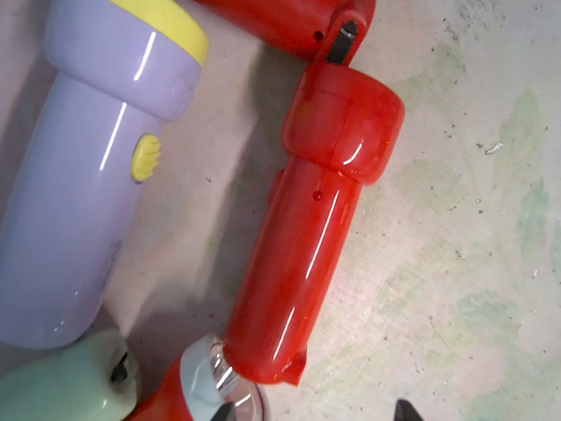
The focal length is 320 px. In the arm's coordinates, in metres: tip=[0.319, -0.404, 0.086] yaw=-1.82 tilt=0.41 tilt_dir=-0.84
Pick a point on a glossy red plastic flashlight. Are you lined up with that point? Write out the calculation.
Glossy red plastic flashlight: pixel (345, 116)
Going straight down, the gripper lands at: (293, 344)
Offset right in the picture ~ 0.018 m
Offset up in the picture ~ 0.082 m
Picture right, in the arm's axes = (cos(yaw), sin(yaw)) = (cos(-1.82), sin(-1.82)) = (-0.247, -0.969)
Picture up, in the arm's axes = (-sin(yaw), cos(yaw)) = (0.969, -0.247)
Move = offset right * picture right + offset up * picture up = 0.018 * (-0.247, -0.969) + 0.082 * (0.969, -0.247) = (0.075, -0.038) m
Target = tip + move = (0.319, -0.404) + (0.075, -0.038) = (0.394, -0.442) m
Distance to move = sqrt(0.075**2 + (-0.038)**2) = 0.084 m
Lined up (within 0.02 m)? 0.084 >= 0.02, so no
